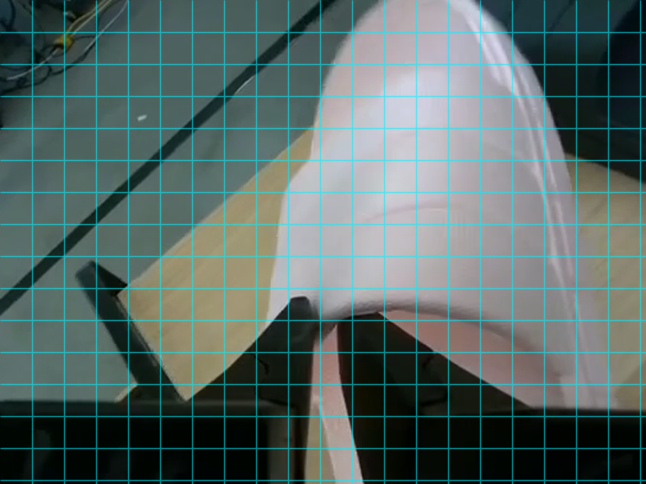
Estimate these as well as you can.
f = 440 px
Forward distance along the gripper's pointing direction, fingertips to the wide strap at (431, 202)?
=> 0.012 metres
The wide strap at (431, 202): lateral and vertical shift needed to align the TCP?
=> right: 0.030 metres, up: 0.028 metres
